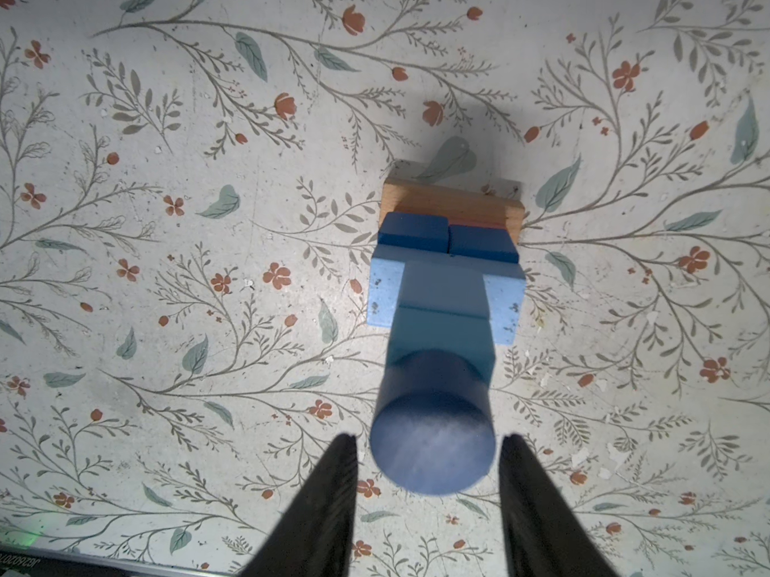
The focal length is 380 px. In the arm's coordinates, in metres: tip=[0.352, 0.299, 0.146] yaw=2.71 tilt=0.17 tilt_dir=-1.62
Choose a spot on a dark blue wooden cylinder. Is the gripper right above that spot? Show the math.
Dark blue wooden cylinder: pixel (431, 442)
Where the gripper would land: (425, 455)
Offset right in the picture ≈ 0.002 m
Offset up in the picture ≈ 0.008 m
Picture right, in the arm's axes = (cos(yaw), sin(yaw)) = (cos(2.71), sin(2.71)) = (-0.908, 0.418)
Picture up, in the arm's axes = (-sin(yaw), cos(yaw)) = (-0.418, -0.908)
Move = offset right × picture right + offset up × picture up = 0.002 × (-0.908, 0.418) + 0.008 × (-0.418, -0.908) = (-0.005, -0.006) m
New position = tip + move = (0.352, 0.299) + (-0.005, -0.006) = (0.347, 0.293) m
Length of the move = √((-0.005)² + (-0.006)²) = 0.008 m
Lined up (within 0.02 m)? 0.008 < 0.02, so yes
